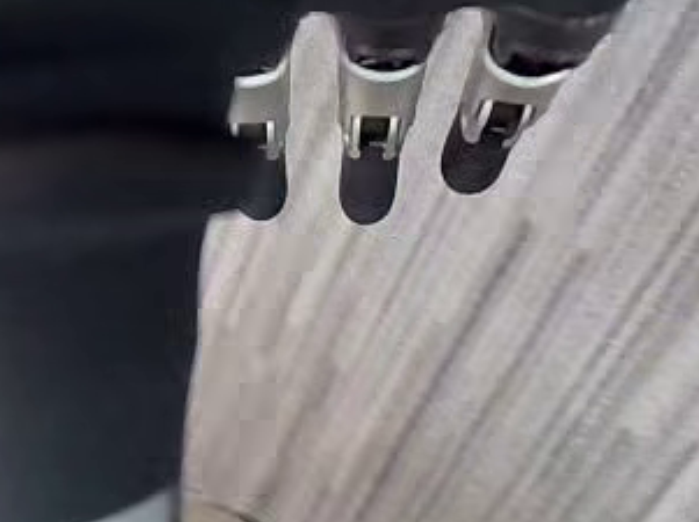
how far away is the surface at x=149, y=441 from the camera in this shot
Approx. 5.9 cm.
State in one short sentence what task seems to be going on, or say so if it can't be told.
The task can't be told from this close-up view.
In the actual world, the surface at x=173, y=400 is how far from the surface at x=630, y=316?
Approx. 62.2 cm.
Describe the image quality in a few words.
Soft, blurry and visibly compressed
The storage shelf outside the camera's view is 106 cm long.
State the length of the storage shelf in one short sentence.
The storage shelf is 106 cm long.
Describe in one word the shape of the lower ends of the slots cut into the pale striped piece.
Rounded
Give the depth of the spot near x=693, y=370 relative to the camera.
Approx. 59.1 cm.
